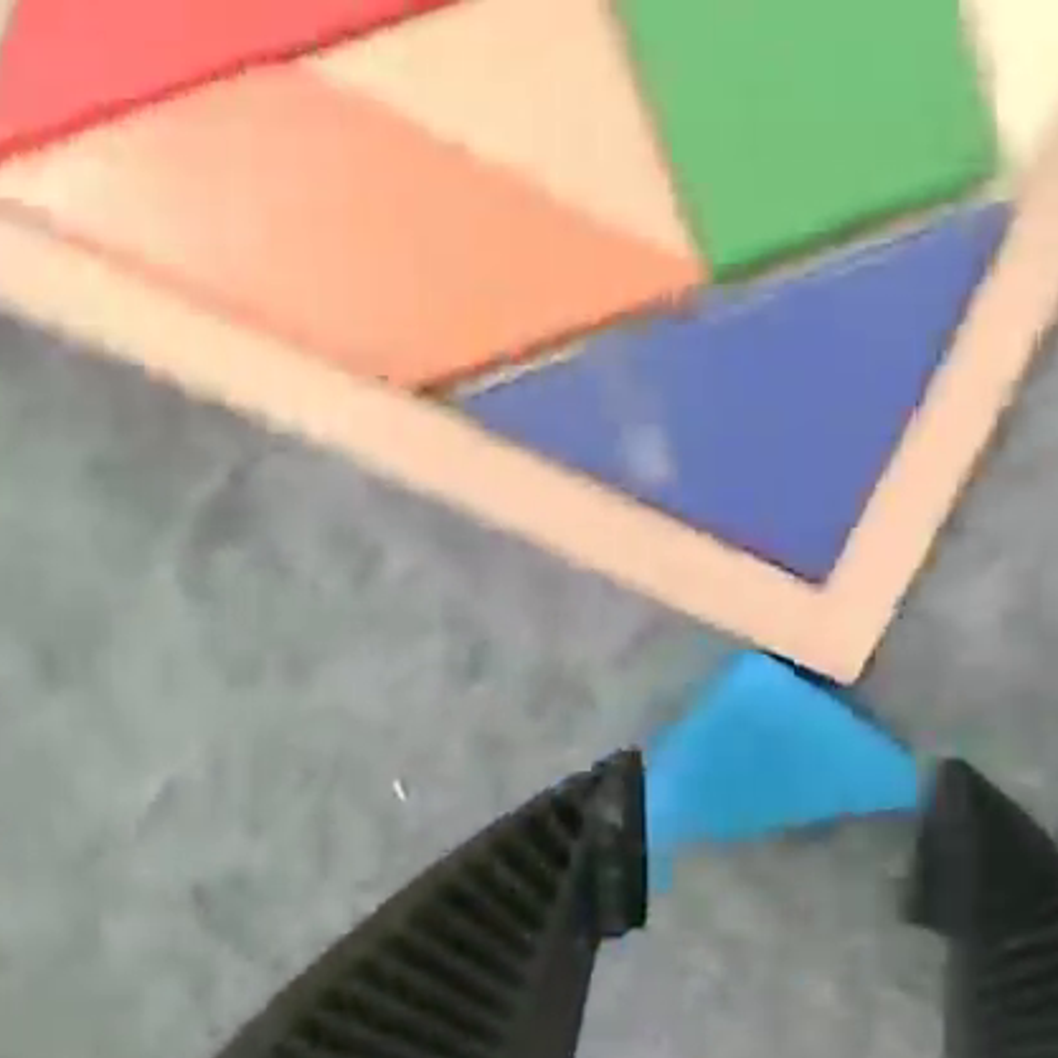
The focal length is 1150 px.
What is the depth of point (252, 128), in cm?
12.2
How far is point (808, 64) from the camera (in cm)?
12.7
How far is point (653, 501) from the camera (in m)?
0.14
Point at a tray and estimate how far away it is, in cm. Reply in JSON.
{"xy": [361, 419], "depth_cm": 13.2}
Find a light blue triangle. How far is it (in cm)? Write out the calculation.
Position in the image: (777, 742)
Opposite edges: (729, 659), (783, 828)
Apparent size = sqrt((783 - 729)^2 + (828 - 659)^2) = 177 px
Physical size: about 2.3 cm
Depth = focal length * physical size / apparent size = 1150 * 2.3 / 177 = 14.9 cm
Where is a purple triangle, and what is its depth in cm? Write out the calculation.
Position in the image: (739, 409)
Opposite edges: (725, 289), (831, 572)
Apparent size = sqrt((831 - 725)^2 + (572 - 289)^2) = 302 px
Physical size: about 3.6 cm
Depth = focal length * physical size / apparent size = 1150 * 3.6 / 302 = 13.7 cm
